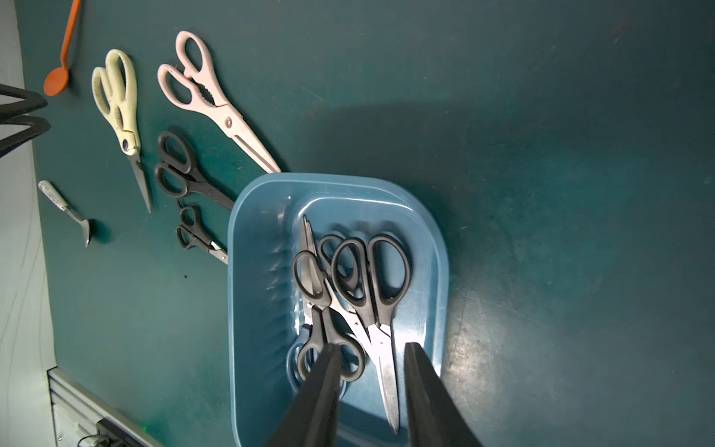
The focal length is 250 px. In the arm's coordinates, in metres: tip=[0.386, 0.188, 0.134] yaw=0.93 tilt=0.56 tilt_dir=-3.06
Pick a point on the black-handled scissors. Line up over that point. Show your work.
Black-handled scissors: at (184, 171)
Spot straight below the gripper: (362, 362)
Error right in the picture ≈ -0.276 m
Error up in the picture ≈ 0.091 m
Picture right, in the arm's axes = (cos(yaw), sin(yaw)) = (cos(0.93), sin(0.93)) = (0.598, 0.802)
Picture up, in the arm's axes = (-sin(yaw), cos(yaw)) = (-0.802, 0.598)
Move = error right × picture right + error up × picture up = -0.276 × (0.598, 0.802) + 0.091 × (-0.802, 0.598) = (-0.238, -0.167) m
New position = tip + move = (0.386, 0.188) + (-0.238, -0.167) = (0.148, 0.021) m
Length of the move = √((-0.238)² + (-0.167)²) = 0.291 m
Lined up already (within 0.02 m)? 0.291 ≥ 0.02, so no
